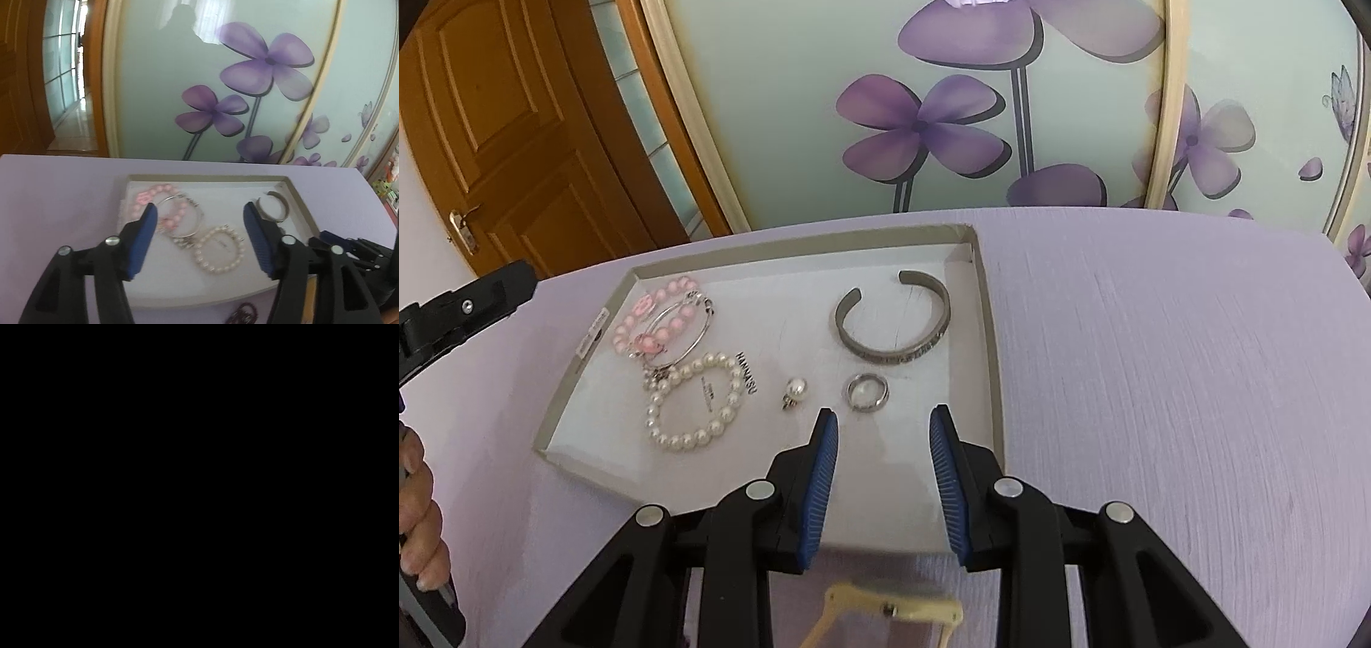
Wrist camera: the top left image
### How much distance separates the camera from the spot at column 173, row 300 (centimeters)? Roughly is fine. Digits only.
15

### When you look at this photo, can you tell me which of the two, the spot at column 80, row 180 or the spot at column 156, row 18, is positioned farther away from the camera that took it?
spot at column 156, row 18

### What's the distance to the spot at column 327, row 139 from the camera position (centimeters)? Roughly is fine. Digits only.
89

